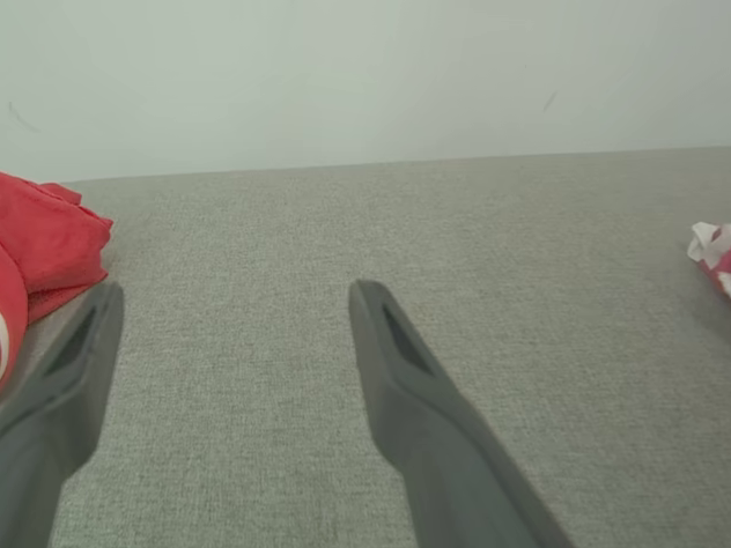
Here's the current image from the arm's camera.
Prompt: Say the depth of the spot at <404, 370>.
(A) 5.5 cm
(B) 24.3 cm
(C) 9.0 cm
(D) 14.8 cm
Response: (C) 9.0 cm

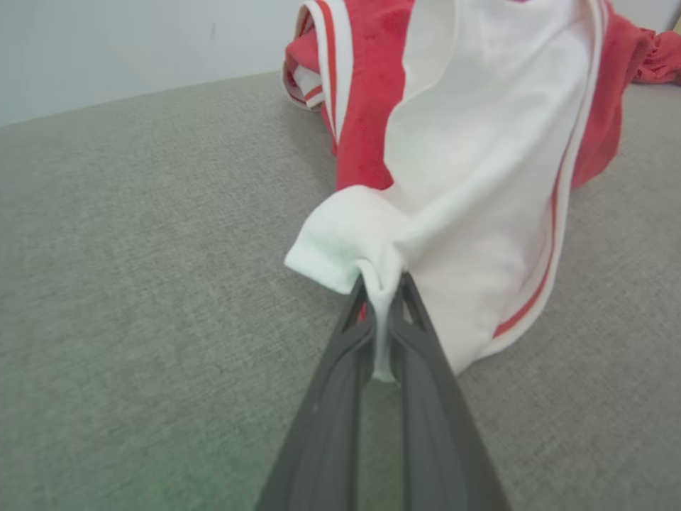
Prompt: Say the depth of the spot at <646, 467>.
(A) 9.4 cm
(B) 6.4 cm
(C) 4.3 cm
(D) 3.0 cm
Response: (A) 9.4 cm

